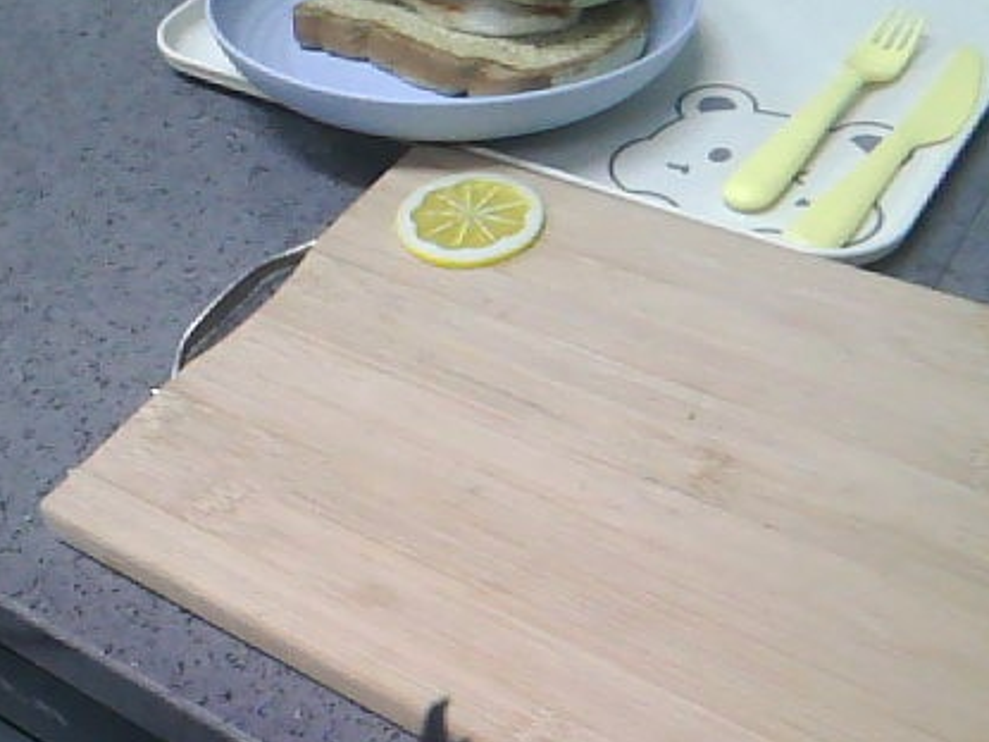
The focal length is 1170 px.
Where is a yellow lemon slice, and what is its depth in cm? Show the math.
Location: (473, 220)
Edge pixels: (396, 220), (544, 220)
Size in the image = 544 − 396 = 148 px
Physical size ≈ 5.8 cm
Distance from the camera = focal length × physical size / size in the image = 1170 × 5.8 / 148 = 45.9 cm
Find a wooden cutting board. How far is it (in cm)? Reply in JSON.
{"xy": [661, 578], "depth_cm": 35.4}
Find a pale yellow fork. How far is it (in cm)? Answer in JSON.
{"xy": [820, 108], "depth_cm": 50.5}
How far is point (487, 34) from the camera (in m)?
0.513
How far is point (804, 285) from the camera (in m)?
0.428
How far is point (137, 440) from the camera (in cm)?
40.9
